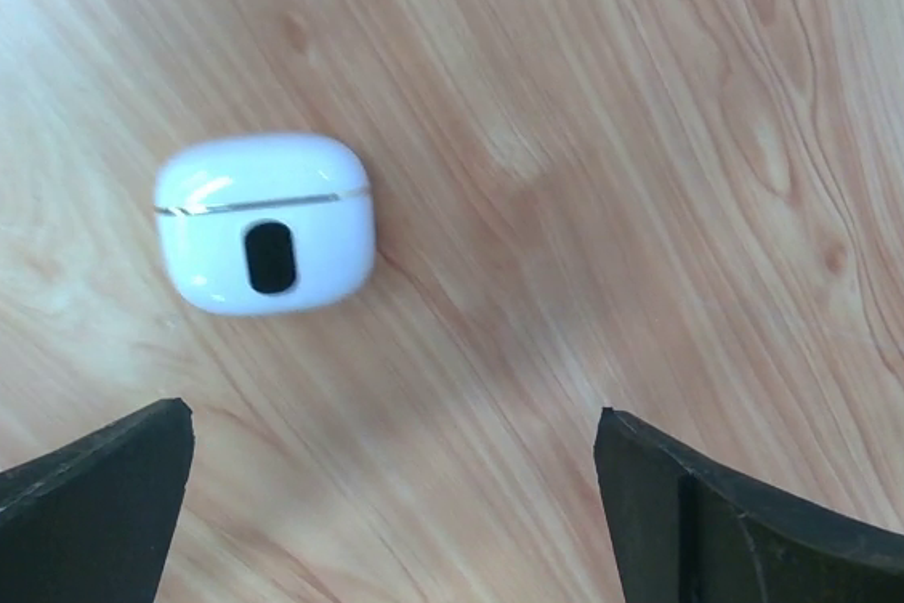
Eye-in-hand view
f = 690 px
**Question:** What's the minimum gripper opening that fits around the white charging case?
A) 5.2 cm
B) 10.7 cm
C) 2.5 cm
**Answer:** A) 5.2 cm

**Question:** What's the depth to the white charging case?
A) 6.2 cm
B) 16.5 cm
C) 10.1 cm
**Answer:** B) 16.5 cm

